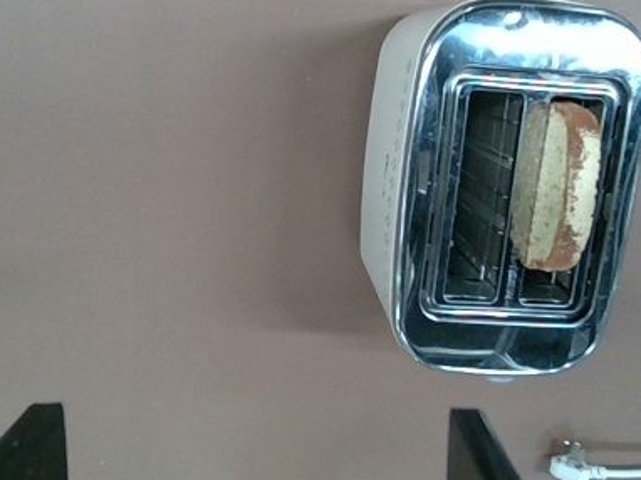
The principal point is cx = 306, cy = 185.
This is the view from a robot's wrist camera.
<question>With the camera at the origin and axes x right, y up, z backward, what are the coordinates of the toaster in cm?</question>
<answer>(9.6, 6.9, -39.7)</answer>
<question>Where in 3D space is the bread, relative to the camera? Use the camera axes x right, y up, z backward and give the answer in cm.</question>
<answer>(14.9, 0.9, -38.3)</answer>
